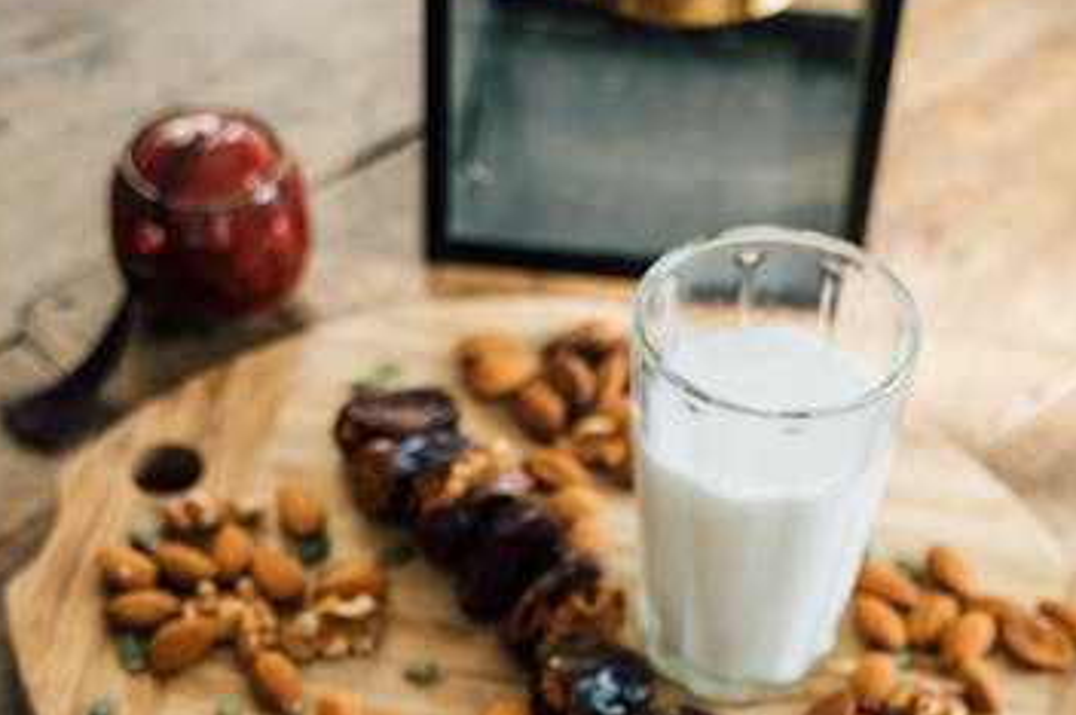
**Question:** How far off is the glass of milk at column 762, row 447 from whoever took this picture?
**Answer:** Roughly 108.5 cm.

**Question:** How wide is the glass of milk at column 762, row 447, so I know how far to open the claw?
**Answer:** Roughly 7.1 cm.

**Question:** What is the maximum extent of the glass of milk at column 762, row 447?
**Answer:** Roughly 13.4 cm.

